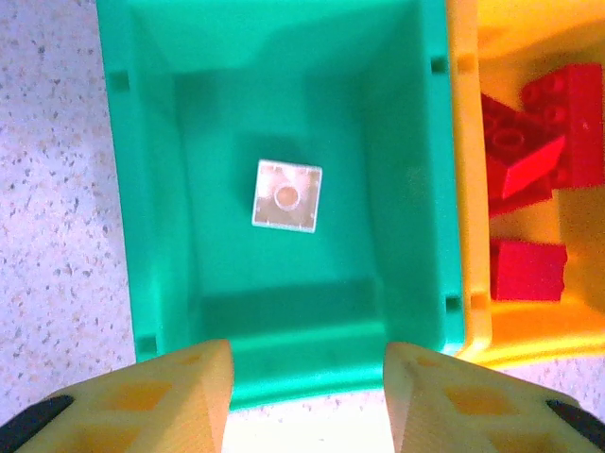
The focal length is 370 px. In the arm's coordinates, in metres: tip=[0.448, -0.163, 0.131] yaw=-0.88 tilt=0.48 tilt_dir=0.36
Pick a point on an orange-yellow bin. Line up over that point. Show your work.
Orange-yellow bin: at (463, 190)
Spot straight below the gripper: (274, 282)
Offset right in the image: about 0.064 m
Offset up in the image: about 0.047 m
Image right, in the arm's axes = (cos(yaw), sin(yaw)) = (cos(-0.88), sin(-0.88)) = (0.637, -0.771)
Image up, in the arm's axes = (-sin(yaw), cos(yaw)) = (0.771, 0.637)
Move = offset right * image right + offset up * image up = 0.064 * (0.637, -0.771) + 0.047 * (0.771, 0.637) = (0.077, -0.019) m
Target = tip + move = (0.448, -0.163) + (0.077, -0.019) = (0.525, -0.182) m
Length of the move = sqrt(0.077^2 + (-0.019)^2) = 0.079 m
Lined up before the move (within 0.02 m)? 0.079 >= 0.02, so no
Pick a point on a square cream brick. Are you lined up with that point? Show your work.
Square cream brick: at (285, 196)
Spot straight below the gripper: (274, 282)
Offset right in the image: about 0.004 m
Offset up in the image: about 0.047 m
Image right, in the arm's axes = (cos(yaw), sin(yaw)) = (cos(-0.88), sin(-0.88)) = (0.637, -0.771)
Image up, in the arm's axes = (-sin(yaw), cos(yaw)) = (0.771, 0.637)
Move = offset right * image right + offset up * image up = 0.004 * (0.637, -0.771) + 0.047 * (0.771, 0.637) = (0.039, 0.027) m
Target = tip + move = (0.448, -0.163) + (0.039, 0.027) = (0.487, -0.136) m
Length of the move = sqrt(0.039^2 + 0.027^2) = 0.047 m
Lined up (within 0.02 m)? 0.047 >= 0.02, so no
